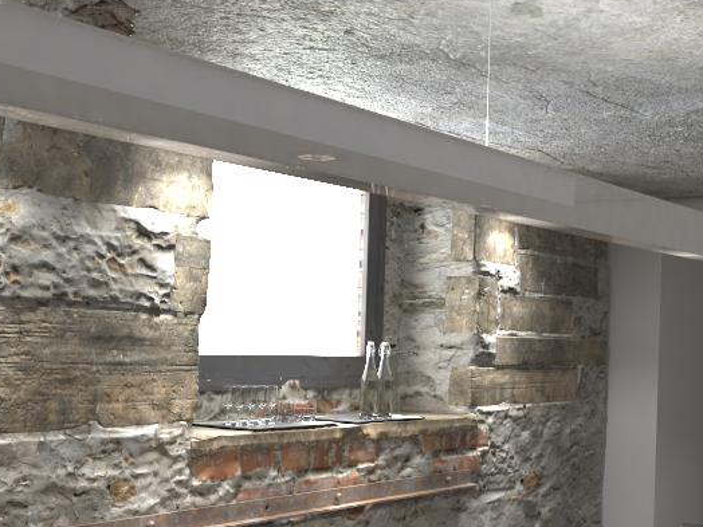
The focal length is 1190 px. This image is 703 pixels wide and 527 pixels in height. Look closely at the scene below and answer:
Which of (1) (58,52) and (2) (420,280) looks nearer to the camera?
(1) (58,52)

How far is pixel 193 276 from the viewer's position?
12.1 ft

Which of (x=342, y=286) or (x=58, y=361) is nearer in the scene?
(x=58, y=361)

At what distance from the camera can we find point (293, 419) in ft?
13.8

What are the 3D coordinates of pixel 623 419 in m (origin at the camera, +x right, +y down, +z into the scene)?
(1.40, 0.80, 6.04)

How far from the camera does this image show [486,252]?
16.8ft

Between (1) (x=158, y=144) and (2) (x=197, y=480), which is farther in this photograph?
(2) (x=197, y=480)

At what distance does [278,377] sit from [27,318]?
1.50 meters

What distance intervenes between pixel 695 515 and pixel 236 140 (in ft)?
17.7

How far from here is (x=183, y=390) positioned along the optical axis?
3674mm

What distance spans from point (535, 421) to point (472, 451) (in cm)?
57

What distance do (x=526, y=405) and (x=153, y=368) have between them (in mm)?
2310

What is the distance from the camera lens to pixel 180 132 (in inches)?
60.8

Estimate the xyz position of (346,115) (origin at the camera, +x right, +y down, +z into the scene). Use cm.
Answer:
(-1, -22, 182)

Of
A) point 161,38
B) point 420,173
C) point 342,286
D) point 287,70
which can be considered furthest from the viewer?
point 342,286

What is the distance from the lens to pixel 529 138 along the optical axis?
4.43 metres

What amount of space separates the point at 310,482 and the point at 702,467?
124 inches

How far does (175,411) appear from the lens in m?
3.65

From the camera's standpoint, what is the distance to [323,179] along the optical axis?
6.05 ft

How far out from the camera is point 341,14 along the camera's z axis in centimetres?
287

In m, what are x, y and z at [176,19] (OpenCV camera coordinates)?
(-0.42, -0.59, 2.99)

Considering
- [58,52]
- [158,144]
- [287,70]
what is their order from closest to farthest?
[58,52], [158,144], [287,70]

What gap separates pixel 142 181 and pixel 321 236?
1.38 m
